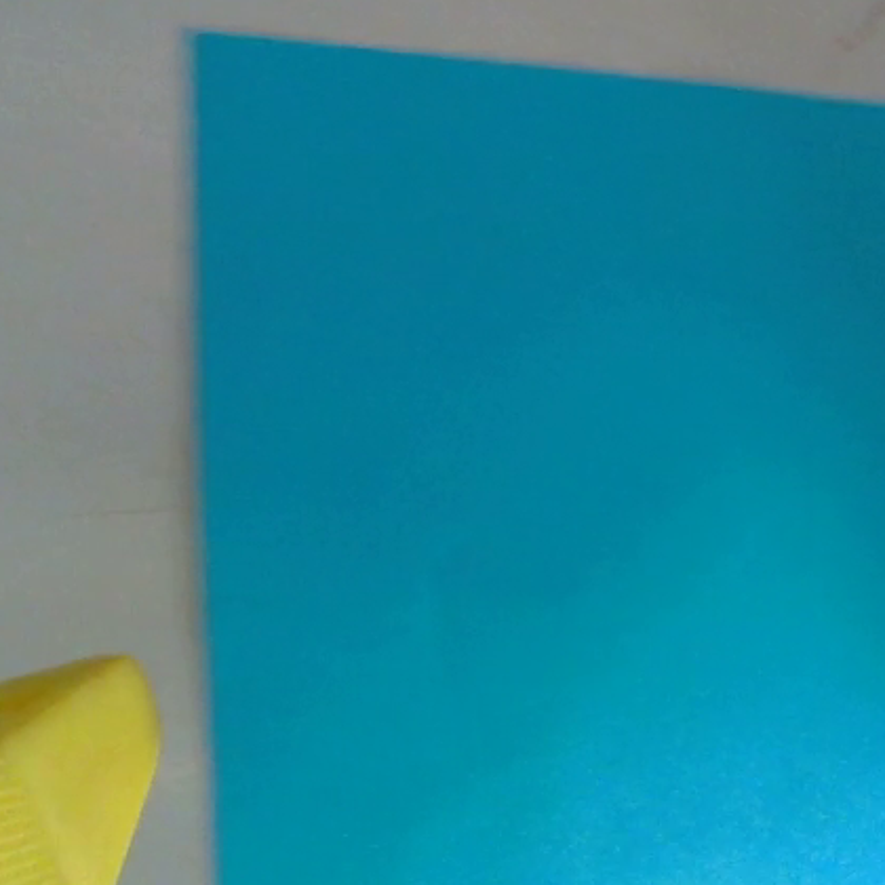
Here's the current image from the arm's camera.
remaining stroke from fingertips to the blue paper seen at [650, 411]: 0.073 m
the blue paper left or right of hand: right
